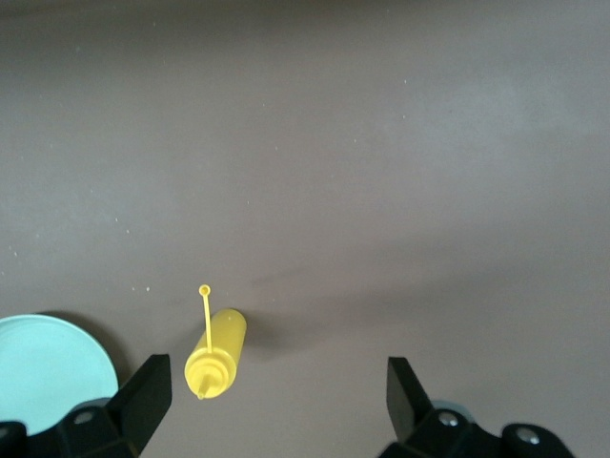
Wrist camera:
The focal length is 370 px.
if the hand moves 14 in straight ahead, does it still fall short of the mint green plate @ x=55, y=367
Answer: No.
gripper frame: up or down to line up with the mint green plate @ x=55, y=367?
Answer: down
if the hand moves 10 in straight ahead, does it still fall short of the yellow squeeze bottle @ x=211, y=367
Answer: No.
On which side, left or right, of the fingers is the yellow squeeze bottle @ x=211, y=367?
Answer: left
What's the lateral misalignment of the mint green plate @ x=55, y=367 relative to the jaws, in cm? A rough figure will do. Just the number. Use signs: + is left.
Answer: 30
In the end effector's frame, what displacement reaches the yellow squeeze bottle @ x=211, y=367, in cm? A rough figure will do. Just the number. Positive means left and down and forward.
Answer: [7, 8, 16]
